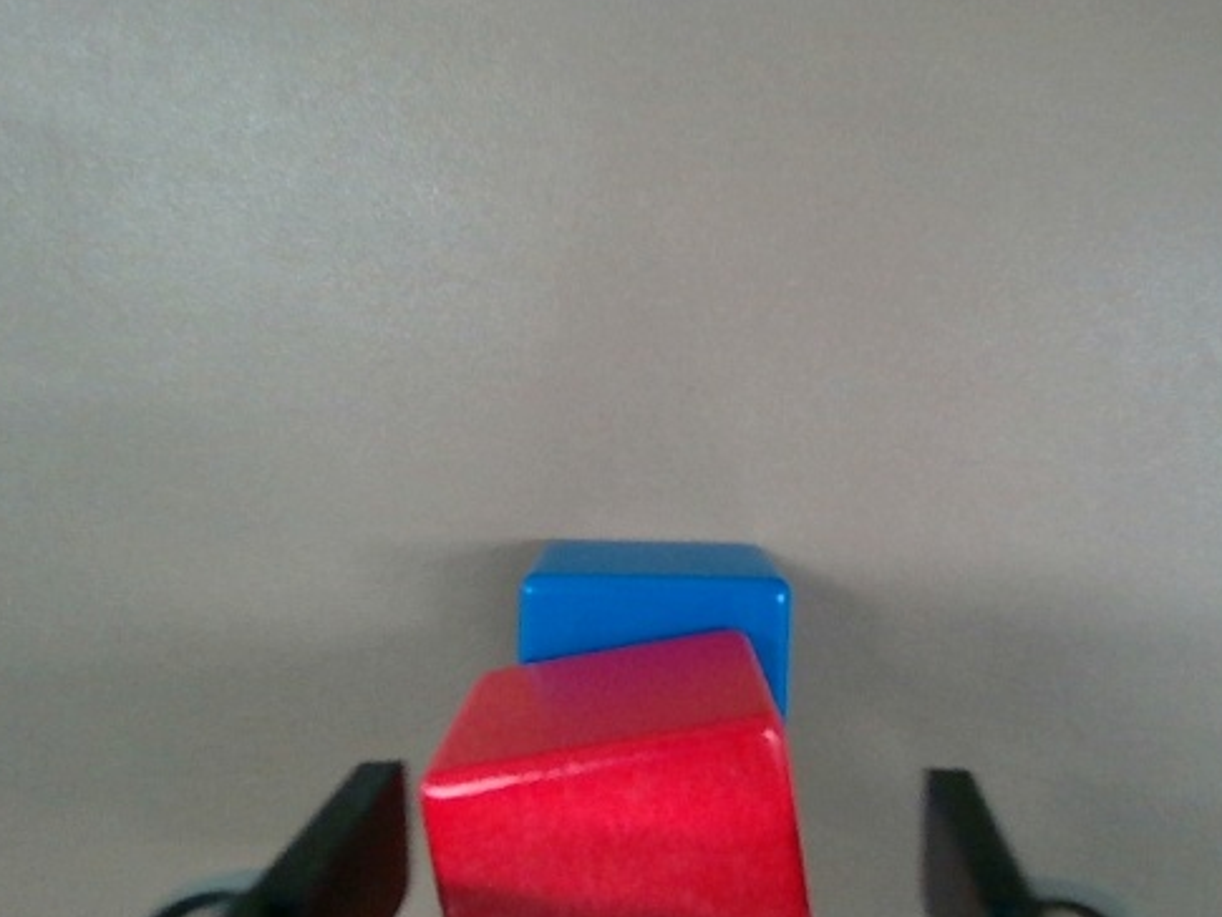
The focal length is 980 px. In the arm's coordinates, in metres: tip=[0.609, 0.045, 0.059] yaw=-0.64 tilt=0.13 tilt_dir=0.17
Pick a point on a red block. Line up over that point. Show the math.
Red block: at (621, 860)
Where the gripper would land: (675, 802)
Offset right in the picture ≈ -0.009 m
Offset up in the picture ≈ 0.005 m, after correcting for the viewing angle (in raw pixels, the point is below the landing spot)
Picture right, in the arm's axes = (cos(yaw), sin(yaw)) = (cos(-0.64), sin(-0.64)) = (0.802, -0.597)
Picture up, in the arm's axes = (-sin(yaw), cos(yaw)) = (0.597, 0.802)
Move = offset right × picture right + offset up × picture up = -0.009 × (0.802, -0.597) + 0.005 × (0.597, 0.802) = (-0.004, 0.009) m
New position = tip + move = (0.609, 0.045) + (-0.004, 0.009) = (0.605, 0.054) m
Distance to move = √((-0.004)² + 0.009²) = 0.010 m
Already lined up (within 0.02 m)? 0.010 < 0.02, so yes
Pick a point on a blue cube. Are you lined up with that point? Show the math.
Blue cube: at (658, 608)
Where the gripper would land: (675, 802)
Offset right in the picture ≈ -0.002 m
Offset up in the picture ≈ 0.030 m
Picture right, in the arm's axes = (cos(yaw), sin(yaw)) = (cos(-0.64), sin(-0.64)) = (0.802, -0.597)
Picture up, in the arm's axes = (-sin(yaw), cos(yaw)) = (0.597, 0.802)
Move = offset right × picture right + offset up × picture up = -0.002 × (0.802, -0.597) + 0.030 × (0.597, 0.802) = (0.016, 0.025) m
New position = tip + move = (0.609, 0.045) + (0.016, 0.025) = (0.625, 0.070) m
Distance to move = √(0.016² + 0.025²) = 0.030 m
Lined up (within 0.02 m)? 0.030 ≥ 0.02, so no
